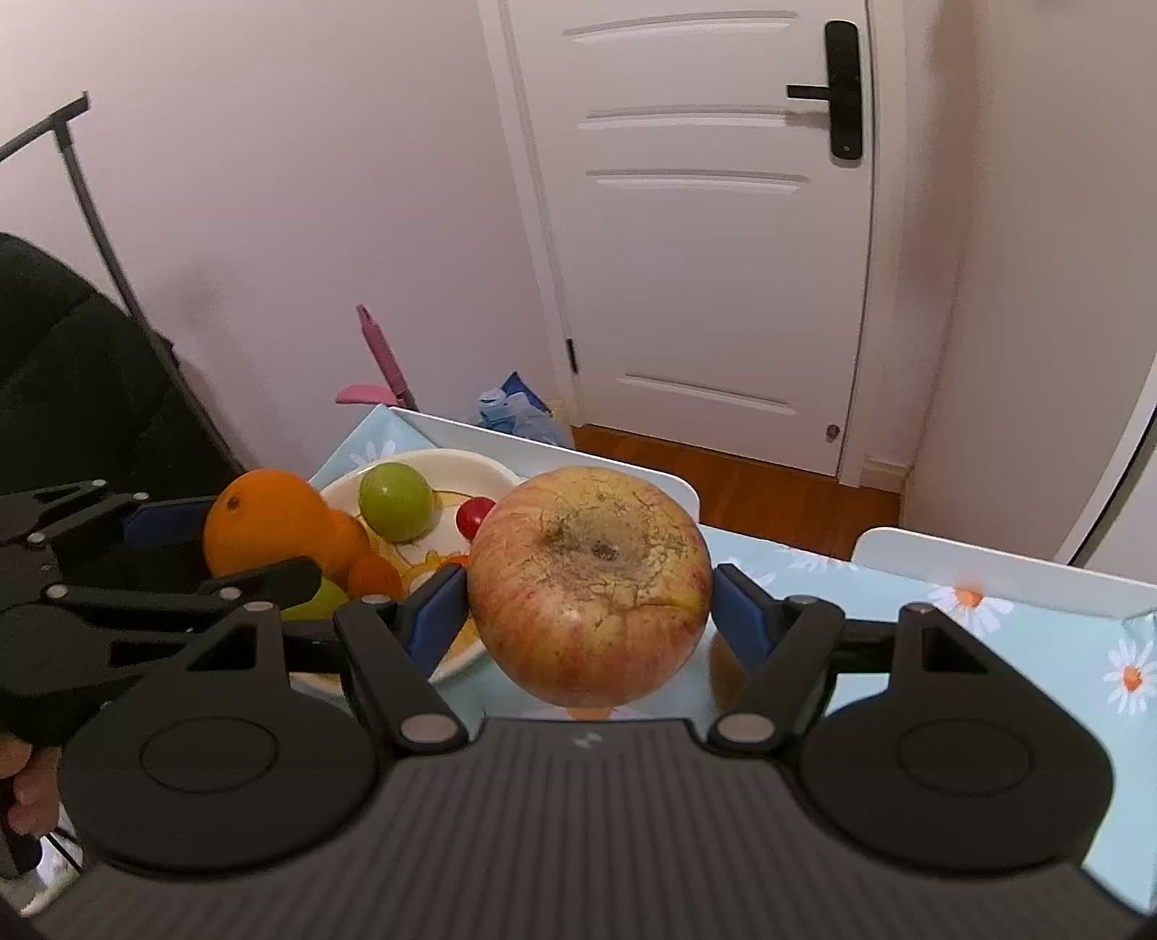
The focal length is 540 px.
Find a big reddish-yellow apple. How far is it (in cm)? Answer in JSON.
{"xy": [588, 579], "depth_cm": 11.5}
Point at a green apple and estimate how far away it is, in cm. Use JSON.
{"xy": [395, 497], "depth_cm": 34.1}
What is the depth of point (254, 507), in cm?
17.7
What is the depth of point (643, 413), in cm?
152.4
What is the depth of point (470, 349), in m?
1.220
